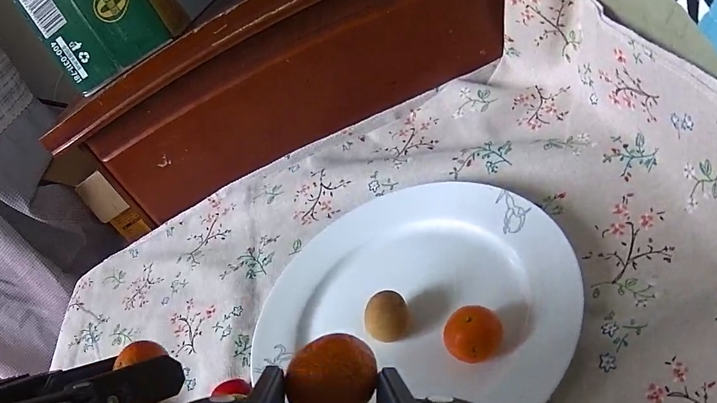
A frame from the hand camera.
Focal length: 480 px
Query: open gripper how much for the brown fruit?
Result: about 2.6cm
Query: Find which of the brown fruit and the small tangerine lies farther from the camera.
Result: the brown fruit
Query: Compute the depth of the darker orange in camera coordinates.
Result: about 13.8cm
